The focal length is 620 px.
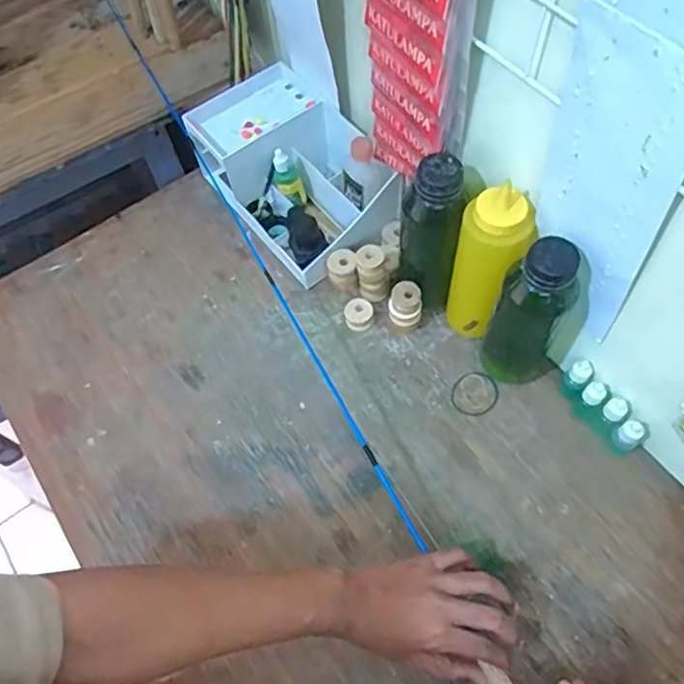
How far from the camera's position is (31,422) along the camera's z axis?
63.4 centimetres

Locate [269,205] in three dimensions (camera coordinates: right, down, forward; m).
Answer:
(-0.089, -0.166, 0.746)

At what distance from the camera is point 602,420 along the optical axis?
599 mm

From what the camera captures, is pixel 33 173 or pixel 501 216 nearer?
pixel 501 216

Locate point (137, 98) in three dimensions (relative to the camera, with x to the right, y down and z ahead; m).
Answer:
(-0.251, -0.299, 0.749)

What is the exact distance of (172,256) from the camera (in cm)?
74.2

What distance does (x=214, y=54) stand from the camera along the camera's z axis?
2.533 ft

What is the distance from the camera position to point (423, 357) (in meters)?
0.660

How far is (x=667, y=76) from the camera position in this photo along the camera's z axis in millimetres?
340

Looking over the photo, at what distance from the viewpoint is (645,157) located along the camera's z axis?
0.388 meters

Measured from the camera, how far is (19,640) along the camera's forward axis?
0.312 m

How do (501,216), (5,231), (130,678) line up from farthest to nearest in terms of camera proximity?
(5,231)
(501,216)
(130,678)

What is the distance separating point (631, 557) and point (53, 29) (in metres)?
0.916

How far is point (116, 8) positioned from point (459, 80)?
0.568m

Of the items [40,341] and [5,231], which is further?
[5,231]

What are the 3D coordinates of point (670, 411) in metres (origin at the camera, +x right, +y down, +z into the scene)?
(0.297, 0.062, 0.561)

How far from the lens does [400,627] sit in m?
0.464

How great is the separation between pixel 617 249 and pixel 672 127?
12.3cm

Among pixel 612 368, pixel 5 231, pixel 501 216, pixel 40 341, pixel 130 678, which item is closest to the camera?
pixel 130 678

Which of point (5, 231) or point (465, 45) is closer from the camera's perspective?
point (465, 45)

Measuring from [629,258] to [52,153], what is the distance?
62.5cm

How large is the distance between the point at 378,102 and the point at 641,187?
0.286 meters

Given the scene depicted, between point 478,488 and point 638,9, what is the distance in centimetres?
41.5
